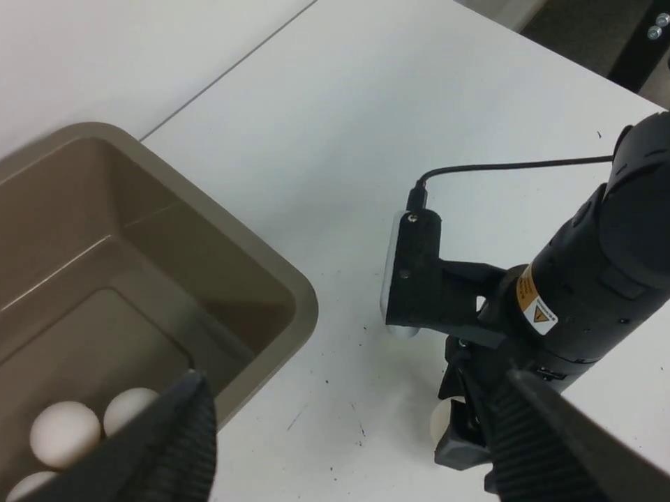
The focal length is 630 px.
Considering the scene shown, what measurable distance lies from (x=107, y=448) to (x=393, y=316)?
0.779ft

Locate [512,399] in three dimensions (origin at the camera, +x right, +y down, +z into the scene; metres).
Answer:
(0.031, 0.026, 0.108)

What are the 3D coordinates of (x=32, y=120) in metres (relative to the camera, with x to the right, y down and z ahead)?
(-0.214, -0.092, 0.452)

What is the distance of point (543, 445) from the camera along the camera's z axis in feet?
0.313

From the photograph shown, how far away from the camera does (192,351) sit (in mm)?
463

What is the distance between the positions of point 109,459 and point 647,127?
0.266m

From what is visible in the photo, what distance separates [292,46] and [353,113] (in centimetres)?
10.8

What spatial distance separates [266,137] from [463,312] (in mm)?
323

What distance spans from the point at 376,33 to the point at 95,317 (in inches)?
16.55

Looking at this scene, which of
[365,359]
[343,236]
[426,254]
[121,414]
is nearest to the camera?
[426,254]

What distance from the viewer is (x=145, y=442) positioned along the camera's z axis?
88 millimetres

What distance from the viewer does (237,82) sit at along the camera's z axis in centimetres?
62.0

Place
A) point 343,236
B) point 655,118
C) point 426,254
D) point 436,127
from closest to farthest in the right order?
point 655,118, point 426,254, point 343,236, point 436,127

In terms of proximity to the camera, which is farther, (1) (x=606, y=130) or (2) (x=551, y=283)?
(1) (x=606, y=130)

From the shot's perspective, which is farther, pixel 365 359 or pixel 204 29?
pixel 204 29

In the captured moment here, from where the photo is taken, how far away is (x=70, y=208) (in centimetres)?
46.7

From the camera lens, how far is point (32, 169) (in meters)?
0.422

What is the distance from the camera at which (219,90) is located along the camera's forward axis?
2.002 ft

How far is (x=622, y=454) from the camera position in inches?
3.36

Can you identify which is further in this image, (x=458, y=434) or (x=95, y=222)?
(x=95, y=222)

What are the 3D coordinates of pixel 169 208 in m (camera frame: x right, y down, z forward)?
(-0.116, -0.030, 0.442)

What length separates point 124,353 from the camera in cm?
45.7

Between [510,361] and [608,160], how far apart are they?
34.7 centimetres
